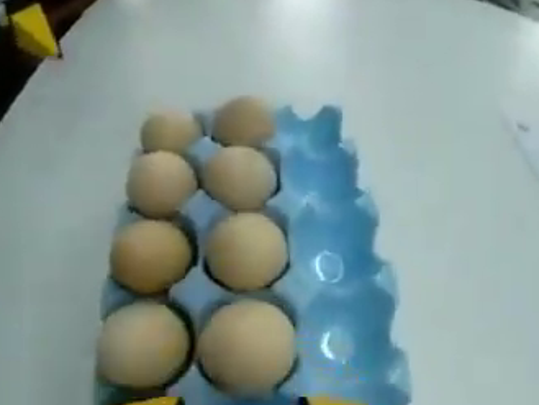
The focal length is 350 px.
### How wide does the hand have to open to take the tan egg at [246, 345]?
1.6 inches

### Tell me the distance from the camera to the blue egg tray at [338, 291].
6.5 inches

